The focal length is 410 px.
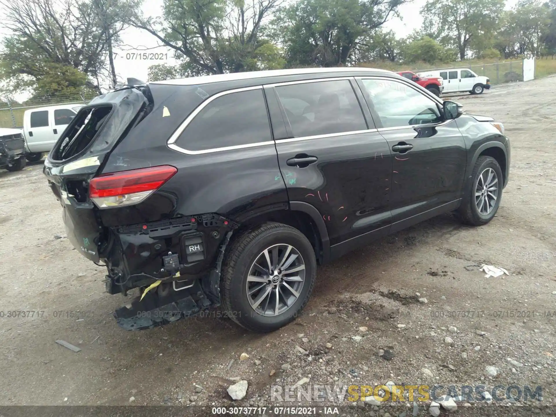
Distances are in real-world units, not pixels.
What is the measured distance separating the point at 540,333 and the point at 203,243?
2406 millimetres

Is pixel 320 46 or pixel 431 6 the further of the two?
pixel 431 6

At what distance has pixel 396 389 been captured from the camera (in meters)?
2.43

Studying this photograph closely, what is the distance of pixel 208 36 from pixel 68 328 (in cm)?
3693

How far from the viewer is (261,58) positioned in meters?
37.9

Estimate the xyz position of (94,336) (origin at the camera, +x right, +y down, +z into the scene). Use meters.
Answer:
(-1.49, 1.04, 3.32)

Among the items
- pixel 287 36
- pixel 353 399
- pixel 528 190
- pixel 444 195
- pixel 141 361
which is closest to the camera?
pixel 353 399

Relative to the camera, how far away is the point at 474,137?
4480mm

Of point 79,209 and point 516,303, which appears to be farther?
point 516,303

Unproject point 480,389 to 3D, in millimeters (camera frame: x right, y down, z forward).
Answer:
(1184, 1057, 2375)

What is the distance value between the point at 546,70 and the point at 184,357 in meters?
51.5

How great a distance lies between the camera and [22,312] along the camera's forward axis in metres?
3.76

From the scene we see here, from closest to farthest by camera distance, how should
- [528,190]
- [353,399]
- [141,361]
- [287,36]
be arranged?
1. [353,399]
2. [141,361]
3. [528,190]
4. [287,36]

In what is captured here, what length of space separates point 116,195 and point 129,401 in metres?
1.29

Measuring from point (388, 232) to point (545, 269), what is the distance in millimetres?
1427

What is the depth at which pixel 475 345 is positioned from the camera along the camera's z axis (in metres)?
2.75

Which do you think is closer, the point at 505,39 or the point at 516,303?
the point at 516,303

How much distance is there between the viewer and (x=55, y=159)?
3.14 meters

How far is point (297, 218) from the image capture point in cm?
329

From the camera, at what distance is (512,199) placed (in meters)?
5.73

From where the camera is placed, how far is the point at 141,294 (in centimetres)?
296

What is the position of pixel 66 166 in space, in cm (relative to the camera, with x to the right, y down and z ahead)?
(-142, -28, 272)

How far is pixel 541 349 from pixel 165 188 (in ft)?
8.72
